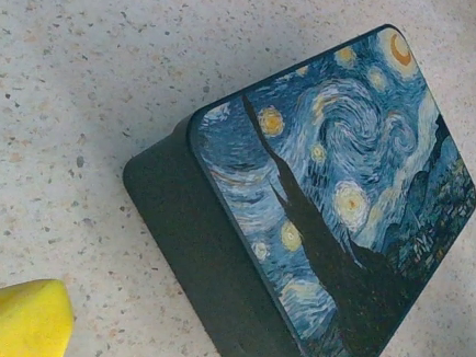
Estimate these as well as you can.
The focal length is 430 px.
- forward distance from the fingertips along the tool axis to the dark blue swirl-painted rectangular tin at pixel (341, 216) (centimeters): 8.9
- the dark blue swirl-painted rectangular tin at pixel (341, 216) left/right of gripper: right
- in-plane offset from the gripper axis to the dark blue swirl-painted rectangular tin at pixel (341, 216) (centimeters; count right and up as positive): (2.7, -4.1)
